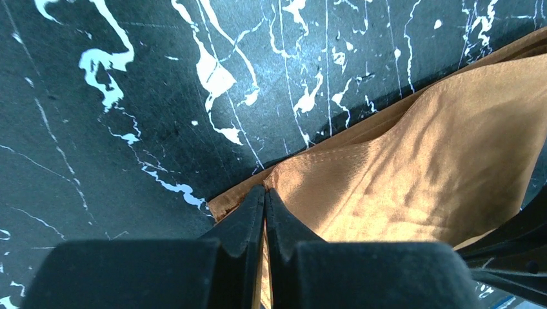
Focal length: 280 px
(1) For this image, determine the depth of the spot at pixel (179, 178). I need it in centimeters.
Solution: 13.9
(2) What's the as-the-crow-flies distance from the spot at pixel (289, 190) to the spot at pixel (139, 77) (centimeters)?
Solution: 9.8
(3) Going by depth from the camera, is the spot at pixel (253, 235) the nearer one relative to the spot at pixel (527, 18)? (Y/N)
Solution: Y
(4) How far does the spot at pixel (362, 89) lie from the point of view of this shot (centimeters)?
Solution: 15.0
(5) For this image, determine the depth of the spot at pixel (139, 77). I need it in centimeters.
Solution: 11.1
(6) In this picture, how far from the camera is the spot at pixel (400, 22) (centimeters)?
Solution: 13.9
(7) Tell me the distance from the viewpoint to the spot at pixel (289, 190). I need it in centimeters.
Solution: 16.4
